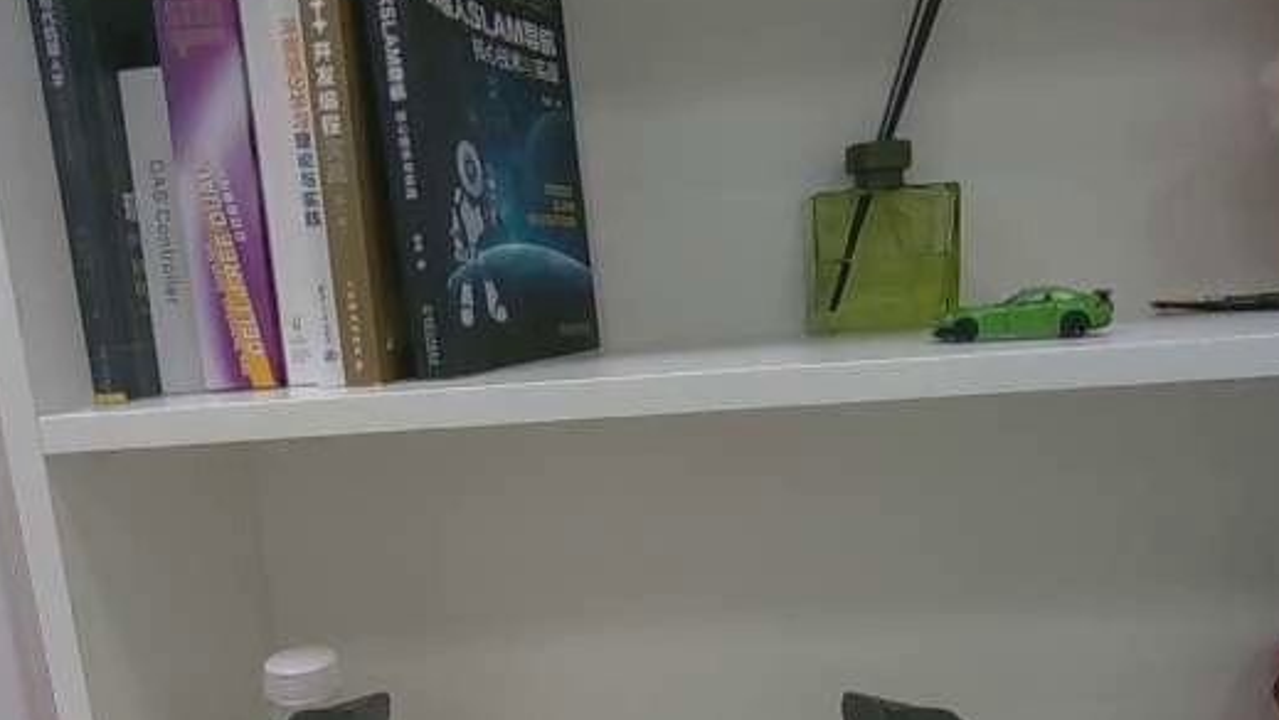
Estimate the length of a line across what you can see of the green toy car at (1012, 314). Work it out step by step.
Real size ≈ 7.4 cm
Endpoints: (949, 316), (1114, 311)
Size in the image = sqrt((1114 - 949)^2 + (316 - 311)^2) = 165 px
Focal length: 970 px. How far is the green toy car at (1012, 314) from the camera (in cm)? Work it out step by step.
Distance from the camera = focal length * real size / size in the image = 970 * 7.4 / 165 = 43.5 cm
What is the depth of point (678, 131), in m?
0.635
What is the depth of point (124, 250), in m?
0.509
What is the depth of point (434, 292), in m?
0.481
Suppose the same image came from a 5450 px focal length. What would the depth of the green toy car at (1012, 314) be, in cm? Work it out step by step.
Distance from the camera = focal length * real size / size in the image = 5450 * 7.4 / 165 = 244.4 cm
